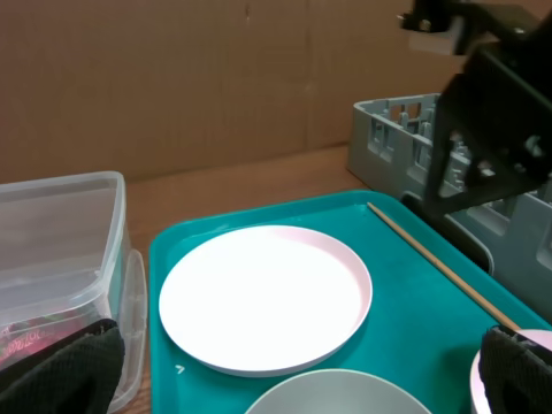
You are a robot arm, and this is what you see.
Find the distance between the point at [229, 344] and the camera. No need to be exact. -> ~12 inches
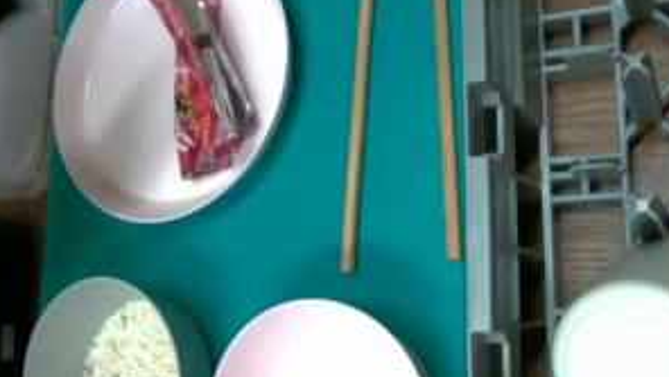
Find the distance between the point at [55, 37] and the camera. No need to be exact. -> ~21 inches
